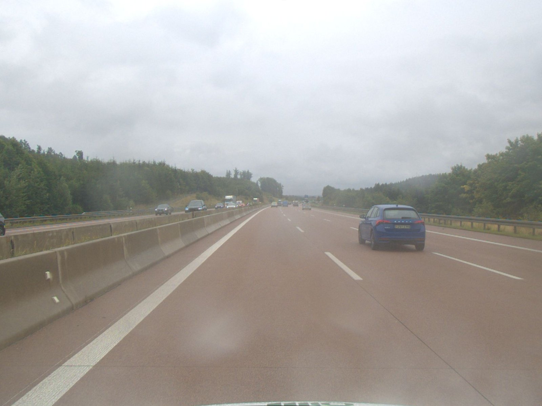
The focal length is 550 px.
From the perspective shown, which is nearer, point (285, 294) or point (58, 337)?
point (58, 337)

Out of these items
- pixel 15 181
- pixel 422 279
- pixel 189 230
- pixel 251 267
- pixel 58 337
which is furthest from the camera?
pixel 15 181

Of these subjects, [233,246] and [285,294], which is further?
[233,246]

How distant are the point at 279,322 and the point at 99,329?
2.18 m

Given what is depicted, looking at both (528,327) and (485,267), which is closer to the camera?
(528,327)

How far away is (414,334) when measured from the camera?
6323 millimetres

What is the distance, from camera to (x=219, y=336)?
6205 mm

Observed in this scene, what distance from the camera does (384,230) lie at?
1663cm

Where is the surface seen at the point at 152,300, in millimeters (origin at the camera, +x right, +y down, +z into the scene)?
(-1812, 1430, 8412)

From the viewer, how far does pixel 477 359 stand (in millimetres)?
5373

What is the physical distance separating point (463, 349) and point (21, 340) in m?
4.72

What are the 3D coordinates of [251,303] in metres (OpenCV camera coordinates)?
(-0.29, 1.44, 8.23)

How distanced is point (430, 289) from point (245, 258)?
6084 mm

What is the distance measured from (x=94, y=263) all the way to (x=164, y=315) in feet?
8.14

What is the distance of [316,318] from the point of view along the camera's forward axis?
7.22 meters

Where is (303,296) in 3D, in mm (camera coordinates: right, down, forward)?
(530, 1458, 8937)

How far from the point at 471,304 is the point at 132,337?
5.21 m

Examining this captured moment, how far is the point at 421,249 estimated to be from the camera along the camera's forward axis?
59.7 ft

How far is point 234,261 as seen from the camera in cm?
1404

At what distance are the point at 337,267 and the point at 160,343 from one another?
296 inches

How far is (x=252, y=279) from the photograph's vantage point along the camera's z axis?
10.8 metres

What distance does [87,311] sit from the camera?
7470 mm

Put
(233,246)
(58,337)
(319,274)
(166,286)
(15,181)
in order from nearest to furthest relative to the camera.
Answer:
(58,337) < (166,286) < (319,274) < (233,246) < (15,181)
